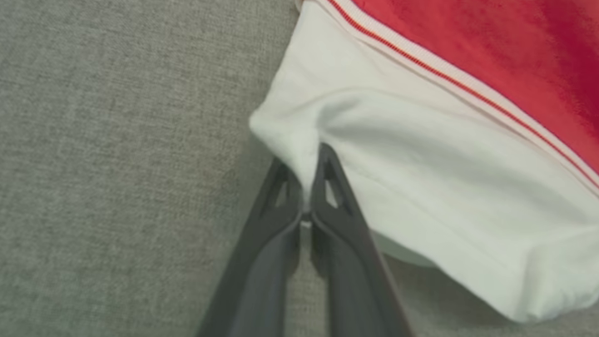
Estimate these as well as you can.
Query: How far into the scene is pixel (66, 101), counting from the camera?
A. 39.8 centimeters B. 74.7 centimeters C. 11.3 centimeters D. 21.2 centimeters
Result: C
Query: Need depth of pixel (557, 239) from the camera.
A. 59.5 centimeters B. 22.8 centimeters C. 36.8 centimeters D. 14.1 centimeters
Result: D
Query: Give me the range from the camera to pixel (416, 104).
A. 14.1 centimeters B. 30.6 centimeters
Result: A
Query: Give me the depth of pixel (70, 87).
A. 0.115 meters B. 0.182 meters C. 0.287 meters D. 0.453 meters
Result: A
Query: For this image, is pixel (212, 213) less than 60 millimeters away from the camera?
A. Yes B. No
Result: B
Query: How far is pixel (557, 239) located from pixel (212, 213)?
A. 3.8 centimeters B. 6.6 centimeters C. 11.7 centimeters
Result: C
